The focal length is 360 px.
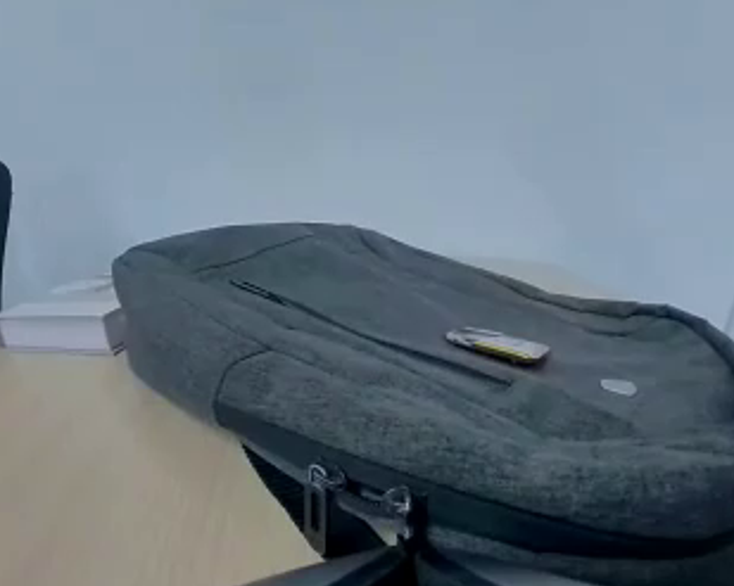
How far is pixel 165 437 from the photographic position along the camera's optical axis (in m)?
0.18

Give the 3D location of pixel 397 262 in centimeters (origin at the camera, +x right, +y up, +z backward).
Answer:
(3.2, 3.3, -37.9)

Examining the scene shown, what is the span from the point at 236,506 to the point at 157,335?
0.314 ft

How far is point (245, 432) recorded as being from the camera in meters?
0.13

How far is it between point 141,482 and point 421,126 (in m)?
0.86

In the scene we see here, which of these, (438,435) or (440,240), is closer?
(438,435)

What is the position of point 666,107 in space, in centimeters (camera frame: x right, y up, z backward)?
(80.7, 57.5, -80.7)

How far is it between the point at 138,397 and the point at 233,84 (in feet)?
2.65

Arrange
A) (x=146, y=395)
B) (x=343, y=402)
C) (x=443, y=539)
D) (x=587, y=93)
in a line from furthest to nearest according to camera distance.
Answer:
(x=587, y=93)
(x=146, y=395)
(x=343, y=402)
(x=443, y=539)

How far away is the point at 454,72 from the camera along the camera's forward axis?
0.80m

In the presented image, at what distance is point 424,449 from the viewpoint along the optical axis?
0.10 meters

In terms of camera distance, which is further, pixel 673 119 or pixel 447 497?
pixel 673 119

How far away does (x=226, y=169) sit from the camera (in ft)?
2.74

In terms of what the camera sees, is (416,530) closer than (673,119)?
Yes

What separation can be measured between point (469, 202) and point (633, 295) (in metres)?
0.59

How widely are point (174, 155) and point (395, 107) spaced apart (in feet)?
1.70

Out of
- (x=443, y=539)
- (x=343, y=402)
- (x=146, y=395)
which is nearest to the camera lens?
(x=443, y=539)

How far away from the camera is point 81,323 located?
27.9cm

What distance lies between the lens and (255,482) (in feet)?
0.48

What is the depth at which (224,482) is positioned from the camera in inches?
5.80

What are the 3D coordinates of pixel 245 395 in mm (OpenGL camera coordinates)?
(-49, -39, -135)

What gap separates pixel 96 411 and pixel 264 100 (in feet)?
2.61

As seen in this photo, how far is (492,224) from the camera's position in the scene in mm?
880
